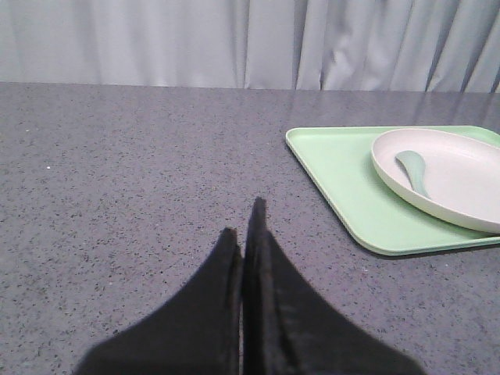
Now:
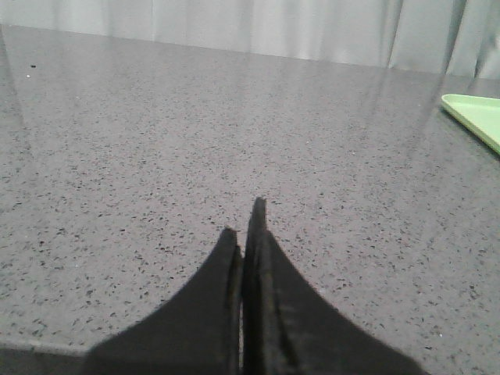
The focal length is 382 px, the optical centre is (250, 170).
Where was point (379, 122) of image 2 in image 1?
[229, 175]
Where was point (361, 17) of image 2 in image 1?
[211, 42]
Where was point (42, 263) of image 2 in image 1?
out of view
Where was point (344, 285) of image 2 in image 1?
out of view
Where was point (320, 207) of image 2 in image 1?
hidden
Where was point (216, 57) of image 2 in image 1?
[60, 97]
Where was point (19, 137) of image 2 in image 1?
out of view
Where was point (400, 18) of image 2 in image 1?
[248, 42]
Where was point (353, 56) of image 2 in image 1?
[210, 79]
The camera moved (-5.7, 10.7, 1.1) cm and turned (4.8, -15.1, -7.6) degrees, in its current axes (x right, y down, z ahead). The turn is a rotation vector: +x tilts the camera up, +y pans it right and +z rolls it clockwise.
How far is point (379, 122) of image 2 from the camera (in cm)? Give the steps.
In image 1: (229, 175)
Lens distortion: small
Corrected for the turn = (229, 175) rotated by (-4.8, 15.1, 7.6) degrees = (328, 212)
Disparity in y = 212 - 122 = 90 px
Pixels from centre = 212 - 170 = 42 px
Depth = (focal length * move down - pixels from centre * move ahead) / disparity = (382 * 10.7 - 42 * 1.1) / 90 = (4087.4 - 46.2) / 90 = 4041.2 / 90 = 44.9 cm
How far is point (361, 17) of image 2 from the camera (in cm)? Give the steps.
In image 1: (211, 42)
Lens distortion: small
Corrected for the turn = (211, 42) rotated by (-4.8, 15.1, 7.6) degrees = (327, 78)
Disparity in y = 78 - 17 = 61 px
Pixels from centre = 78 - 170 = -92 px
Depth = (focal length * move down - pixels from centre * move ahead) / disparity = (382 * 10.7 - (-92) * 1.1) / 61 = (4087.4 - (-101.2)) / 61 = 4188.6 / 61 = 68.7 cm
